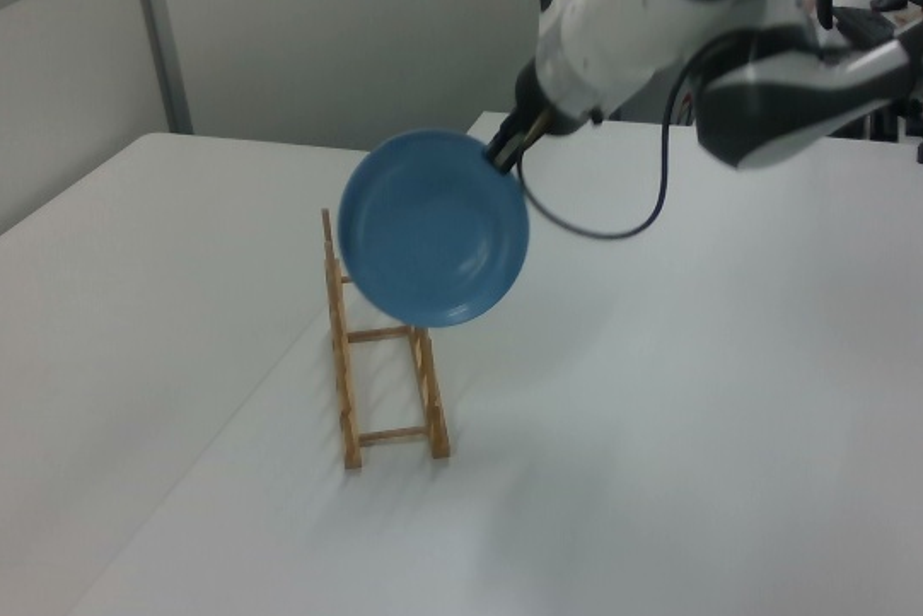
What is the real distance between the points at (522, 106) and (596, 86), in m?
0.10
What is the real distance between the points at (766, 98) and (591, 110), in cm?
14.8
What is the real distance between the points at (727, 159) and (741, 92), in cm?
5.7
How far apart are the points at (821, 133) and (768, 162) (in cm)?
4.3
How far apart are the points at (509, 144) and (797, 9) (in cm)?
26.8
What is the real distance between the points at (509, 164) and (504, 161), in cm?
0.6
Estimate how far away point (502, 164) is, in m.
0.95
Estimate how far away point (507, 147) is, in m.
0.95
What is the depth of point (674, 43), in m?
0.76
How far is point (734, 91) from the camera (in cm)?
78.2
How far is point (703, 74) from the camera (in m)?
0.80
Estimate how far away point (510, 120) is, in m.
0.97
